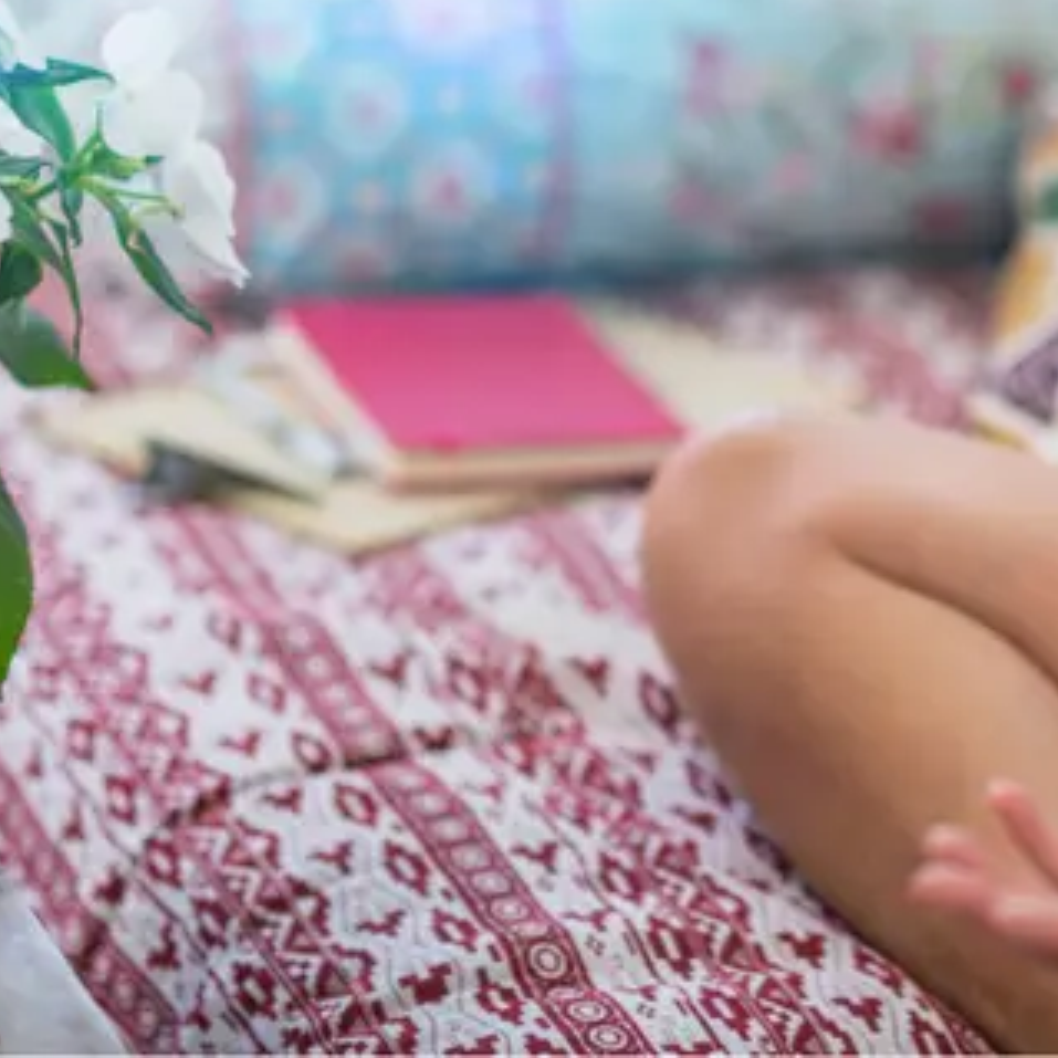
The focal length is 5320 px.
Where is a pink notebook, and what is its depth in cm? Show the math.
Location: (479, 389)
Opposite edges: (276, 343), (681, 429)
Span in pixels = sqrt((681 - 276)**2 + (429 - 343)**2) = 414 px
True span ~ 21.7 cm
Depth = focal length * true span / span in pixels = 5320 * 21.7 / 414 = 278.9 cm
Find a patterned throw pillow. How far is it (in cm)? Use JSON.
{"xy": [631, 58], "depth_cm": 294.9}
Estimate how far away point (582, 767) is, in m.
2.39
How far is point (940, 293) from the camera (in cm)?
302.9
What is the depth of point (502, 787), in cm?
235.8
